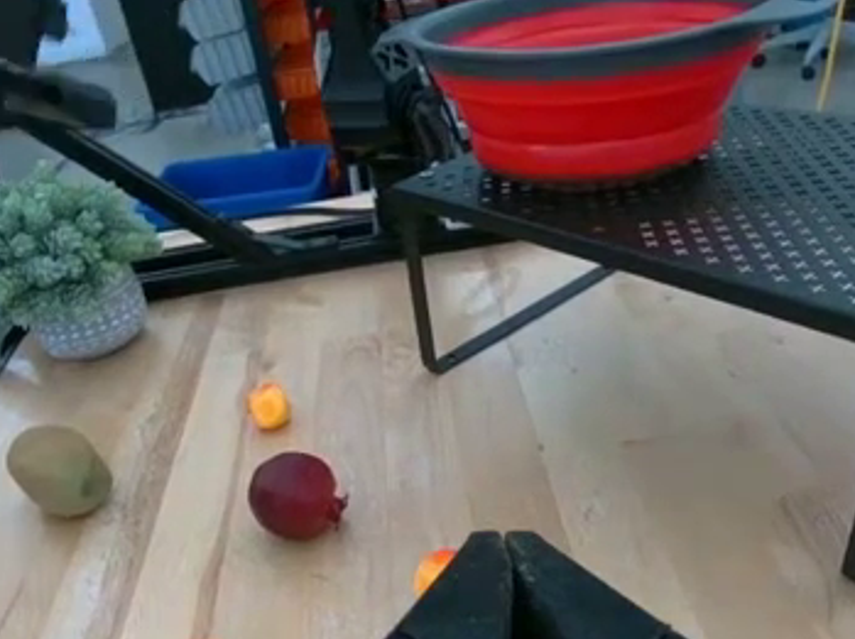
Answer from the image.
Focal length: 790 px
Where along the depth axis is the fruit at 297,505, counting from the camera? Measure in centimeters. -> 42 cm
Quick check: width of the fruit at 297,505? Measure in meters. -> 0.05 m
